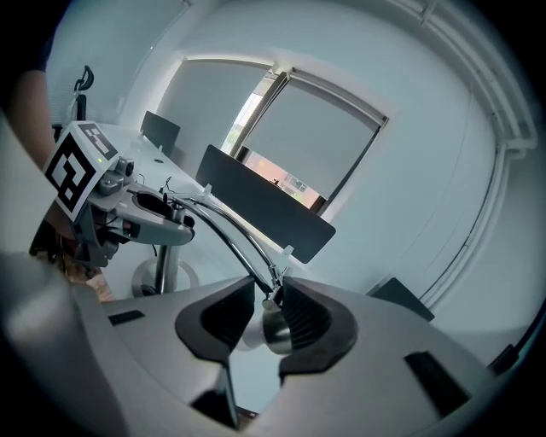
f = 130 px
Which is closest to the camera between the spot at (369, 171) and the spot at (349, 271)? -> spot at (369, 171)
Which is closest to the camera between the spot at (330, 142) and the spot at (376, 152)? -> spot at (376, 152)
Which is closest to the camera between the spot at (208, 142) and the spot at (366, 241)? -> spot at (366, 241)
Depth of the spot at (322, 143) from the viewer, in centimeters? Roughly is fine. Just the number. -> 72
